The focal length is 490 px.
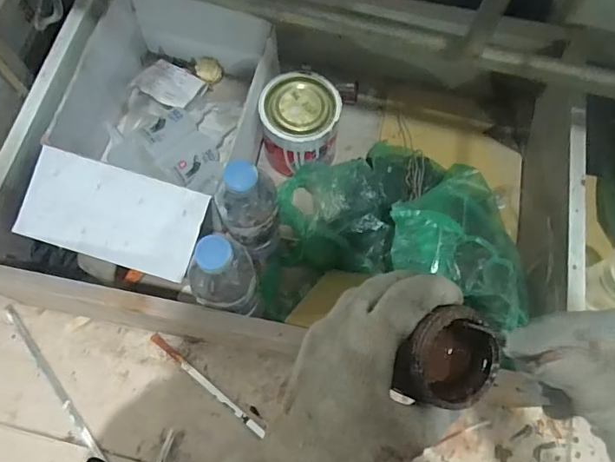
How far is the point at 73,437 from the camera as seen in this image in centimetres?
56.7

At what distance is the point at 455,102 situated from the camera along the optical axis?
0.704m

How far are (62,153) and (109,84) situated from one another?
0.499 ft

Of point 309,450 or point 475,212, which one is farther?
point 475,212

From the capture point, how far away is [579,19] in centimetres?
58.1

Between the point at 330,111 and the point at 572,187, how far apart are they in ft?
0.925

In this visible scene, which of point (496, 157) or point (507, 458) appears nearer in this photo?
point (507, 458)

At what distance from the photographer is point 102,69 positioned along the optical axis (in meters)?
0.599

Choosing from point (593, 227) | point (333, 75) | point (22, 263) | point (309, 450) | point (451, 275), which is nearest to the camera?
point (309, 450)

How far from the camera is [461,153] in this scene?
26.26 inches

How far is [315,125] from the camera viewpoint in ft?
1.910

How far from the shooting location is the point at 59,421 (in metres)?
0.567

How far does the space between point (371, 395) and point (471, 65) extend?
1.270 feet

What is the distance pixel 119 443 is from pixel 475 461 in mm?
413

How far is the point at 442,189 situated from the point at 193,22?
425 millimetres

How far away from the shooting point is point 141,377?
23.22 inches

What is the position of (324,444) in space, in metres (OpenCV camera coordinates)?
(0.008, 0.101, 0.231)

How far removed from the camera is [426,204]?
0.526m

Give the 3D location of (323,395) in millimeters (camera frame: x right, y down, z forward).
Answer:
(8, 80, 238)

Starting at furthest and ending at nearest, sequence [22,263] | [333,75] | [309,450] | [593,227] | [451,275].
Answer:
1. [333,75]
2. [593,227]
3. [22,263]
4. [451,275]
5. [309,450]

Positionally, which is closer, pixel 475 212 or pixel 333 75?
pixel 475 212

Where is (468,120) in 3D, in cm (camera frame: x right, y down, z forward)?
(22.8, -15.6, 68.6)

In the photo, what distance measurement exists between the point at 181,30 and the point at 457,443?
65.1 centimetres
